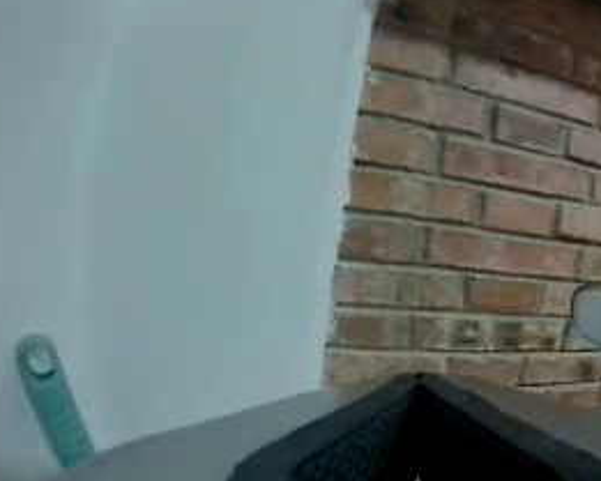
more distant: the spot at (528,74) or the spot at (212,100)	The spot at (528,74).
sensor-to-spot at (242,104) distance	0.215 meters.
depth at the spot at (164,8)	0.206 meters.
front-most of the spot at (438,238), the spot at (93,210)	The spot at (93,210).
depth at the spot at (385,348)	0.438 meters.
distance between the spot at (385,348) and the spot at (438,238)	0.161 meters.
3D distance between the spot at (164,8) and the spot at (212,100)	0.074 meters.
